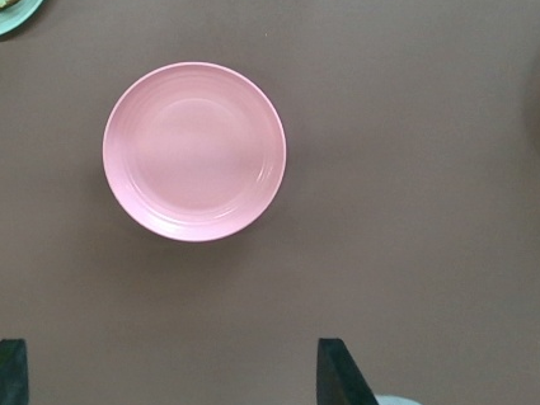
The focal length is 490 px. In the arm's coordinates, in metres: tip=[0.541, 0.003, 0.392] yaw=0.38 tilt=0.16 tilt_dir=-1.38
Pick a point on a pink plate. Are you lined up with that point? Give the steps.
Pink plate: pixel (193, 151)
Going straight down, the gripper lands at: (206, 133)
Error right in the image ~ -0.015 m
Error up in the image ~ -0.021 m
Image right, in the arm's axes = (cos(yaw), sin(yaw)) = (cos(0.38), sin(0.38)) = (0.929, 0.371)
Image up, in the arm's axes = (-sin(yaw), cos(yaw)) = (-0.371, 0.929)
Move = error right * image right + error up * image up = -0.015 * (0.929, 0.371) + (-0.021) * (-0.371, 0.929) = (-0.006, -0.025) m
Goal = tip + move = (0.541, 0.003) + (-0.006, -0.025) = (0.535, -0.022) m
Length of the move = sqrt((-0.006)**2 + (-0.025)**2) = 0.026 m
Lined up (within 0.02 m)? 0.026 >= 0.02, so no
